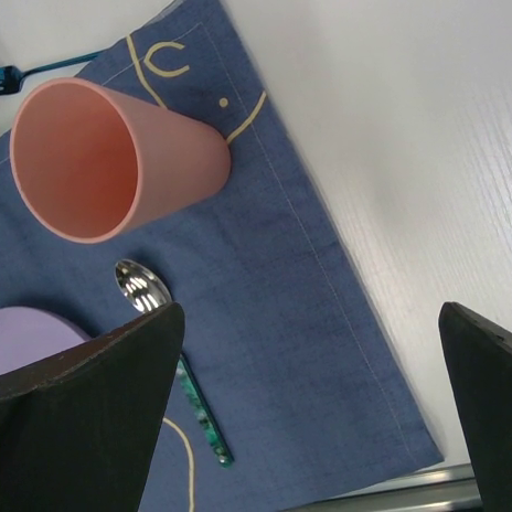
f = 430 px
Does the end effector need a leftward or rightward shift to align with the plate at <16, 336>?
Left.
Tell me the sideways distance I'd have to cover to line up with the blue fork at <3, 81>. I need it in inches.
Left 11.0 inches.
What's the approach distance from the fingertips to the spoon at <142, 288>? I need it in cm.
13.2 centimeters.
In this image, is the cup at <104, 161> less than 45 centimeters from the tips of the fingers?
Yes.
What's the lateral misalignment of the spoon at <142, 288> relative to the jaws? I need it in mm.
Left 148 millimeters.
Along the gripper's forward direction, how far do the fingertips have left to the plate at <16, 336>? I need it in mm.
130 millimeters.
